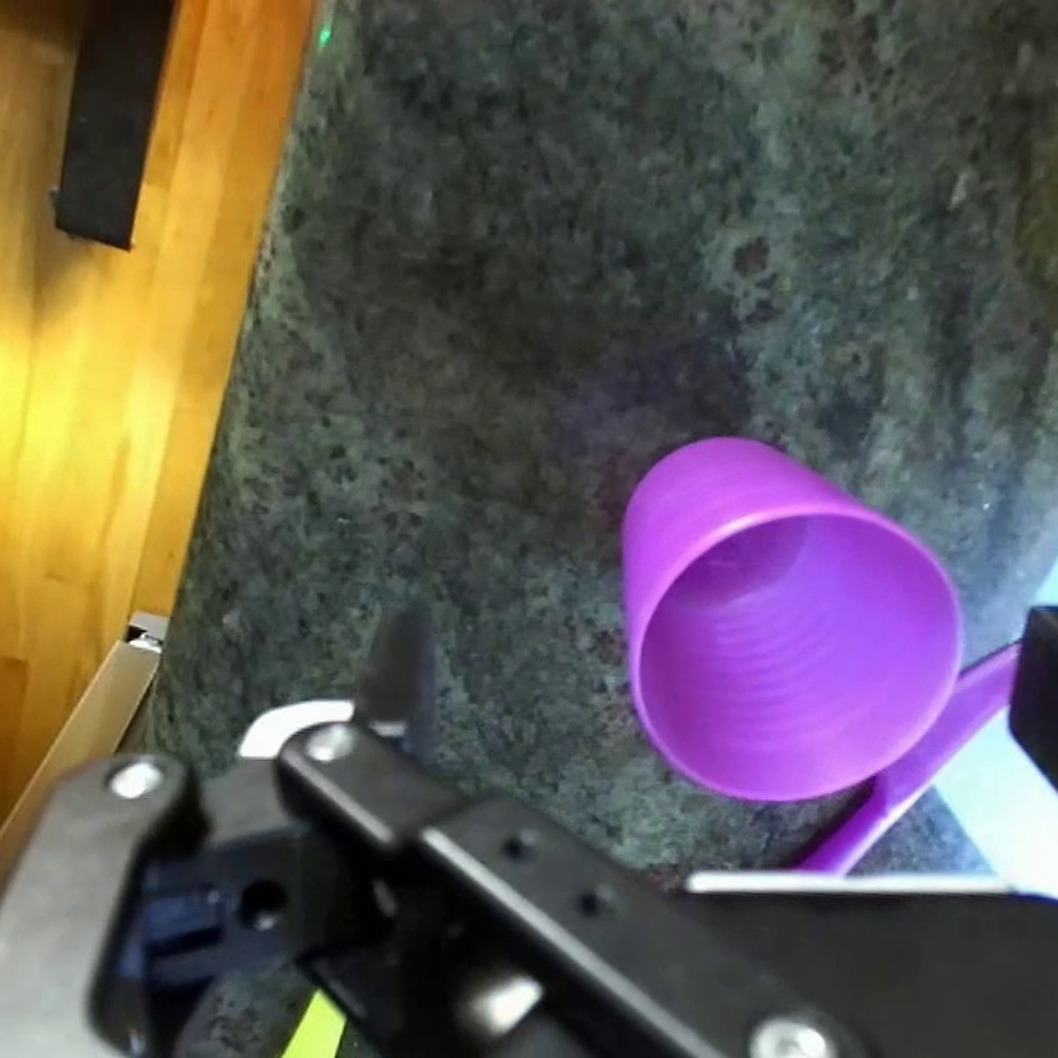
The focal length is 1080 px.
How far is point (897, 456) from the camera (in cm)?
31.9
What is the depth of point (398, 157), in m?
0.279
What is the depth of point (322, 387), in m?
0.301
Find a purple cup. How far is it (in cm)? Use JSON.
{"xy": [794, 632], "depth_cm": 30.8}
